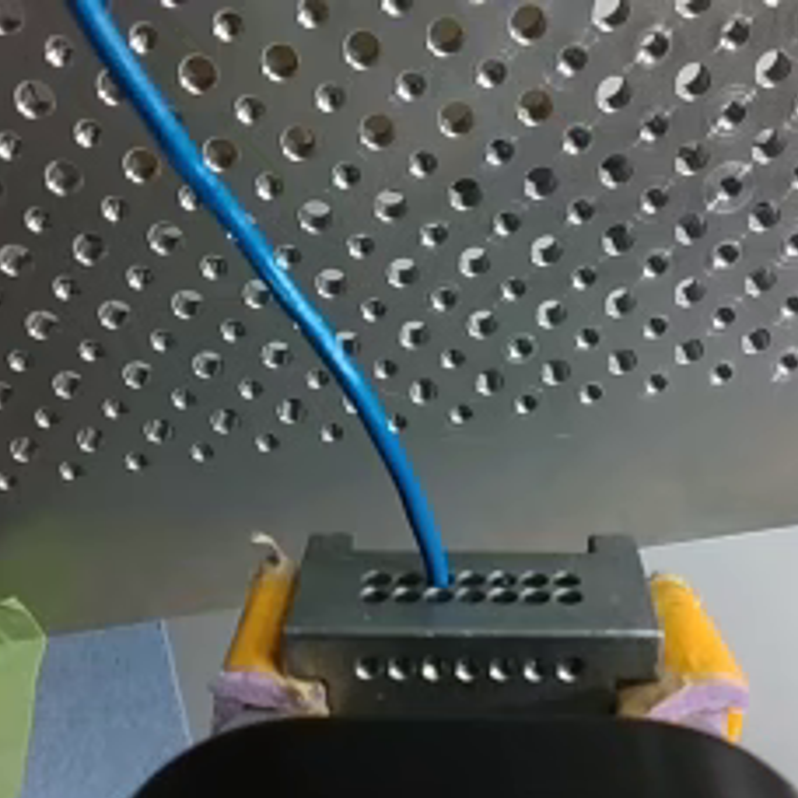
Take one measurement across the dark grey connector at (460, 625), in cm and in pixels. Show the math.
Real size ~ 3.7 cm
Edges: (285, 623), (659, 628)
Apparent size = sqrt((659 - 285)**2 + (628 - 623)**2) = 374 px
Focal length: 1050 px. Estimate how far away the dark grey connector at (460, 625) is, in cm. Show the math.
Depth = focal length * real size / apparent size = 1050 * 3.7 / 374 = 10.4 cm
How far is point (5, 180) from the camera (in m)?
0.266
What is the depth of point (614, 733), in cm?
8.3
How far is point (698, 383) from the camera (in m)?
0.321
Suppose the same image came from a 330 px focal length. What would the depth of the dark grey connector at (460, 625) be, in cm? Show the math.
Depth = focal length * real size / apparent size = 330 * 3.7 / 374 = 3.3 cm
